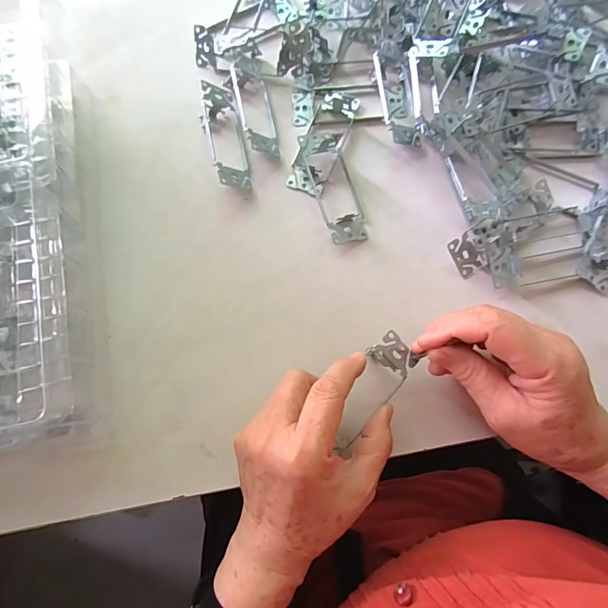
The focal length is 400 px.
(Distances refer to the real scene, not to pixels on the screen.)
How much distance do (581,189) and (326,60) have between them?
0.261 m

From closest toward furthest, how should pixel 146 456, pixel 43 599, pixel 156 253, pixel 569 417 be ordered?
pixel 569 417
pixel 146 456
pixel 156 253
pixel 43 599

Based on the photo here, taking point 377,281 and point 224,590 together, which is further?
point 377,281

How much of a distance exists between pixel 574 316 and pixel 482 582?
220mm

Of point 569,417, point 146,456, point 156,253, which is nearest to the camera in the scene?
point 569,417

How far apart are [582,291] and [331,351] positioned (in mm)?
217

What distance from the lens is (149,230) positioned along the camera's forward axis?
1.147 ft

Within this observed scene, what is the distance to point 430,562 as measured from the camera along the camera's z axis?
27.4 cm

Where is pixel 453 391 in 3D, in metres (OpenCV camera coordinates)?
(0.116, 0.069, 0.310)

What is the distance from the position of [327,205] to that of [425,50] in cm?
15.9

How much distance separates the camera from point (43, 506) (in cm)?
30.2

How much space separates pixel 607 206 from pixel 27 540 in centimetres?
134.9

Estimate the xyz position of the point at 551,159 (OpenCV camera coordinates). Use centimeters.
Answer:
(22.5, -13.2, 37.3)

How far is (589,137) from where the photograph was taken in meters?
0.369

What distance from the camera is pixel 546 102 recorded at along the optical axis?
14.23 inches

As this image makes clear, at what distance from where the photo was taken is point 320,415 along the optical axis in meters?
0.248

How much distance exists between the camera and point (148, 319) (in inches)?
13.04

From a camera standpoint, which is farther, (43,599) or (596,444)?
(43,599)

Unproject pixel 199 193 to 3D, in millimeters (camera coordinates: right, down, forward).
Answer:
(-95, -99, 363)

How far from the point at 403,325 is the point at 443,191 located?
129 millimetres

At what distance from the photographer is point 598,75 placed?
349 millimetres

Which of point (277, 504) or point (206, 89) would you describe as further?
point (206, 89)

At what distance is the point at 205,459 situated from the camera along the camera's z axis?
30.5 centimetres
